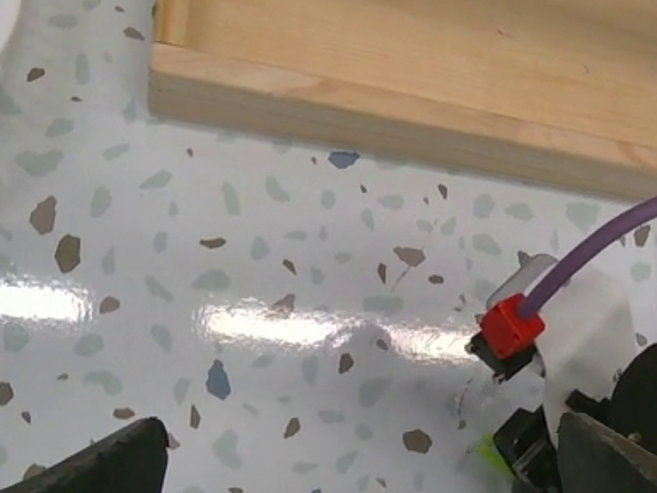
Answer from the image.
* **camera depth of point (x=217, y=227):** 39.1 centimetres
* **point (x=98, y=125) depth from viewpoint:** 38.7 centimetres
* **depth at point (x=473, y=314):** 41.9 centimetres
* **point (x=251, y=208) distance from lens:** 39.8 centimetres
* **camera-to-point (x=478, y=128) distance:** 39.0 centimetres
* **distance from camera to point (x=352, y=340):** 39.5 centimetres
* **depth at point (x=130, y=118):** 39.3 centimetres
